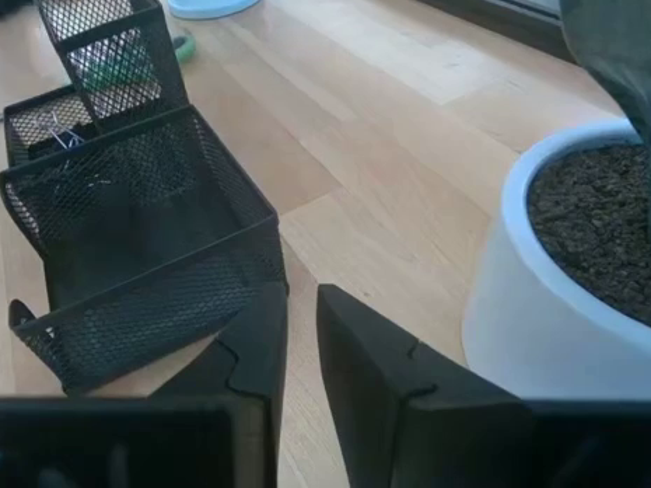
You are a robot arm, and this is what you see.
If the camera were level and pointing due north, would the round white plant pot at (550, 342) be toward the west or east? east
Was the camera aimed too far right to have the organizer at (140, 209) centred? yes
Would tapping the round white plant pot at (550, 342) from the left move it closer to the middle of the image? no
